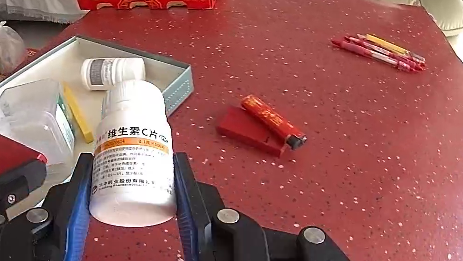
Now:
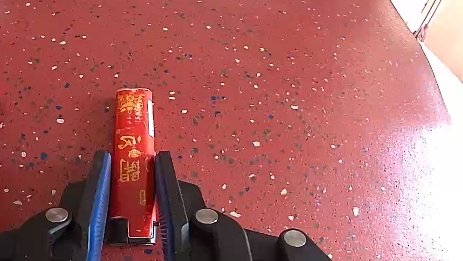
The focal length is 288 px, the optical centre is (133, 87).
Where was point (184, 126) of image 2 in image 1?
[363, 221]
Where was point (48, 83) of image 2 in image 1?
[280, 200]
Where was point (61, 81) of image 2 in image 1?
[289, 198]
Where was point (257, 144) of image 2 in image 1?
[400, 225]
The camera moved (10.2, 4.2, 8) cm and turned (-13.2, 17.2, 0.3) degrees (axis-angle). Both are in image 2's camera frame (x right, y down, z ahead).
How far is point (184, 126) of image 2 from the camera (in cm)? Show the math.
Match in image 1: (363, 221)
Lens distortion: too large to triangulate
Depth by eye ≈ 14.4 cm
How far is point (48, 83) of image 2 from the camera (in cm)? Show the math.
Match in image 1: (280, 200)
Lens distortion: too large to triangulate
Depth by eye ≈ 16.1 cm
